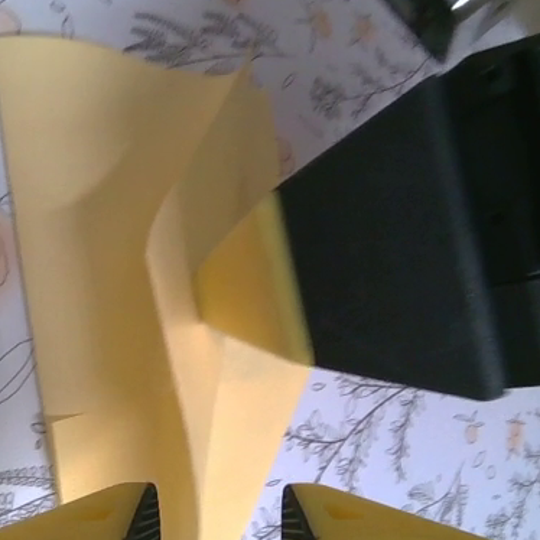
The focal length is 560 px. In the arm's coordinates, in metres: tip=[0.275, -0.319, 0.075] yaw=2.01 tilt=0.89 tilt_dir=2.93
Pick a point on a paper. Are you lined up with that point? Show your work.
Paper: pixel (139, 160)
Going straight down, the gripper lands at: (76, 482)
Error right in the image ≈ 0.015 m
Error up in the image ≈ 0.090 m
Image right, in the arm's axes = (cos(yaw), sin(yaw)) = (cos(2.01), sin(2.01)) = (-0.425, 0.905)
Image up, in the arm's axes = (-sin(yaw), cos(yaw)) = (-0.905, -0.425)
Move = error right × image right + error up × image up = 0.015 × (-0.425, 0.905) + 0.090 × (-0.905, -0.425) = (-0.088, -0.025) m
New position = tip + move = (0.275, -0.319) + (-0.088, -0.025) = (0.187, -0.344) m
Distance to move = √((-0.088)² + (-0.025)²) = 0.091 m
Lined up (within 0.02 m)? 0.091 ≥ 0.02, so no
